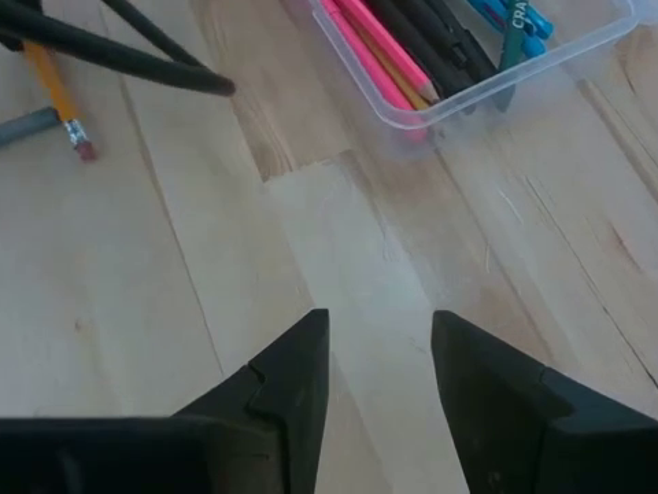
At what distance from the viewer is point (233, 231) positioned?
196 millimetres

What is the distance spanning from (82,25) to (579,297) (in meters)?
0.274

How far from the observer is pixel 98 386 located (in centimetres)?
17.8

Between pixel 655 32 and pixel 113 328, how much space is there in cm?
29.3

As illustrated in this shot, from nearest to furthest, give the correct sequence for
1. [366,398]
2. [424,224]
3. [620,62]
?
[366,398]
[424,224]
[620,62]

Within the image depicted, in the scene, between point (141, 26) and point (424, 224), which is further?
point (141, 26)

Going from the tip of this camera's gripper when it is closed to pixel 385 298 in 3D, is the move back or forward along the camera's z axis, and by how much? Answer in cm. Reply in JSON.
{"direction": "forward", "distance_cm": 7.6}

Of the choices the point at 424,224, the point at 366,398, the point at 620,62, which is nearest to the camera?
the point at 366,398

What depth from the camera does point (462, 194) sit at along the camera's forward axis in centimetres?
19.7

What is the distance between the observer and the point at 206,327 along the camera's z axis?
0.184 metres

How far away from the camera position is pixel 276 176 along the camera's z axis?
20.3cm

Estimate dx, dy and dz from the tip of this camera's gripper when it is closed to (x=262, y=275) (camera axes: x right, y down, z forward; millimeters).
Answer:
(-42, -8, 81)

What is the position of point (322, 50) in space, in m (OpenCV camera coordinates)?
(-0.003, -0.098, 0.224)

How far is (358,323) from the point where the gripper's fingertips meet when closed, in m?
0.074

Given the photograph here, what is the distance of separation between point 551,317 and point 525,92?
10.8 cm

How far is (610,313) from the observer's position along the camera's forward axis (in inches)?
7.01

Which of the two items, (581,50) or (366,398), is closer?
(366,398)

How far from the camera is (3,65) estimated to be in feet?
0.751

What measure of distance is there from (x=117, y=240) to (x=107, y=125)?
0.060m

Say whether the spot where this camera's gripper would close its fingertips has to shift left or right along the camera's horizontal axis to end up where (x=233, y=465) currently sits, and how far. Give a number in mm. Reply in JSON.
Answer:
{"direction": "left", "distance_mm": 22}

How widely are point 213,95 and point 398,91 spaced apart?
0.292 ft

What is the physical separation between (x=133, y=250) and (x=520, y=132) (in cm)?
18.2

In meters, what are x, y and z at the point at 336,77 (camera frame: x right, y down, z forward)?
(0.004, -0.083, 0.219)

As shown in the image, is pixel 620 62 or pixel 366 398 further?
pixel 620 62

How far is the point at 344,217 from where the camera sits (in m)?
0.196

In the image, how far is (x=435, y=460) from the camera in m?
0.165

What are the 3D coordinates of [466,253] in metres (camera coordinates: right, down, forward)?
(0.059, 0.003, 0.189)
